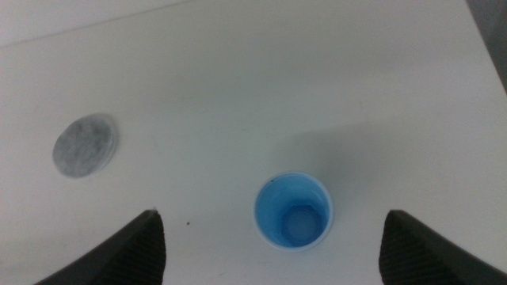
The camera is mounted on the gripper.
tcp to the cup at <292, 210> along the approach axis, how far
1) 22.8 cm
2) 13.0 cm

1) 22.8 cm

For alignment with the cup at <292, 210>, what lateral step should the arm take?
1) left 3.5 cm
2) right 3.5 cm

2) right 3.5 cm

